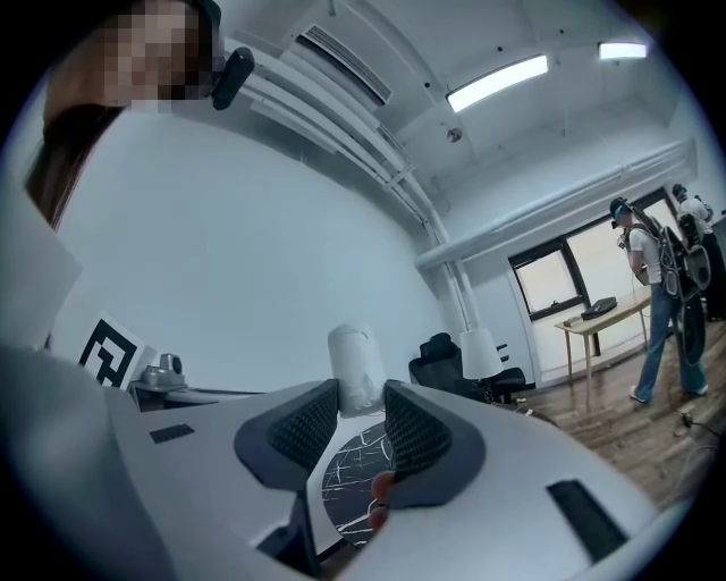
Question: How far apart are the surface at x=371, y=316 and the surface at x=470, y=185 in real space, point to point?
A) 5.33 meters
B) 2.62 meters
Answer: B

Question: distance from camera to the surface at x=470, y=185?
A) 2.16 meters
B) 4.97 meters
C) 7.54 meters
D) 3.28 meters
Answer: A

Question: which one is more distant the surface at x=428, y=340 or the surface at x=382, y=429
A) the surface at x=382, y=429
B) the surface at x=428, y=340
Answer: B

Question: Next, the distance between the surface at x=428, y=340 and the surface at x=382, y=429.
A) 0.40 meters
B) 1.32 meters
C) 0.73 meters
D) 0.22 meters
Answer: B

